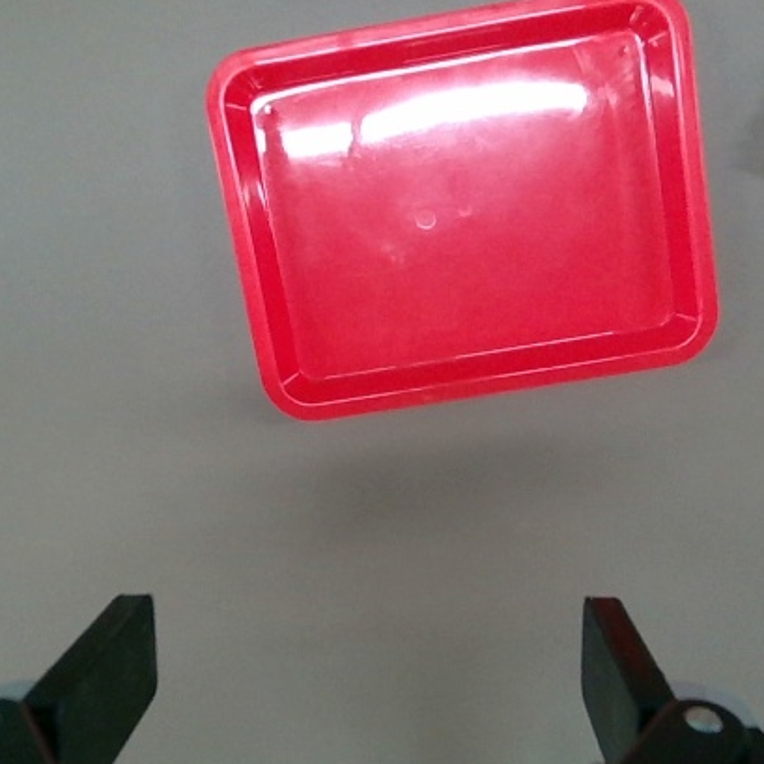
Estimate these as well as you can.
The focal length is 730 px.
Question: How far away from the fingertips is the red tray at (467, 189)? Report lengths in millimeters.
Answer: 402

